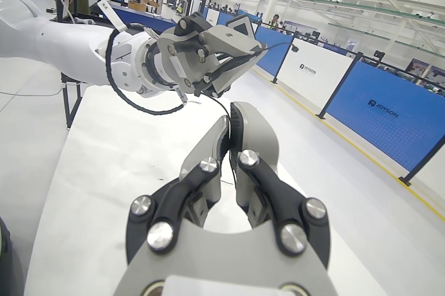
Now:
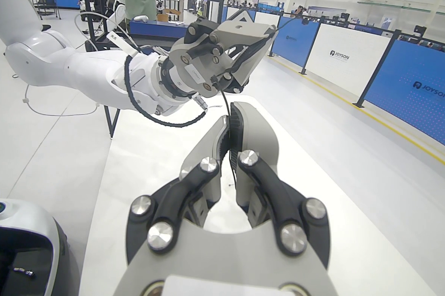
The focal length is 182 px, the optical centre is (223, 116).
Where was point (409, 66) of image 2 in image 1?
[366, 86]
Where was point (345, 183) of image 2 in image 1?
[304, 187]
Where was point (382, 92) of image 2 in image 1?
[342, 107]
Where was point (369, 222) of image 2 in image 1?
hidden
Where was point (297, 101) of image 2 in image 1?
[267, 108]
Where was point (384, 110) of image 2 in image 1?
[341, 123]
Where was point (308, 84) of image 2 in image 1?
[278, 93]
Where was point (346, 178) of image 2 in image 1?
[305, 182]
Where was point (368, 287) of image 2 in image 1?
hidden
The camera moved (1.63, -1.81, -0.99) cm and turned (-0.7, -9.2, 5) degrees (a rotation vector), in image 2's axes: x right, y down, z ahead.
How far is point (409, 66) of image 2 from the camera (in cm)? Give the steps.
Same point in image 1: (366, 86)
Lens distortion: too large to triangulate
Estimated depth ≈ 234.0 cm
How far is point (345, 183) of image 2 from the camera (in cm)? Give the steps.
Same point in image 1: (304, 187)
Lens distortion: small
Without the rotation = (304, 187) rotated by (0.7, 9.2, -5) degrees = (348, 182)
Parallax in x = 348 - 345 = 3 px, too small to triangulate
Estimated depth ≈ 154.7 cm
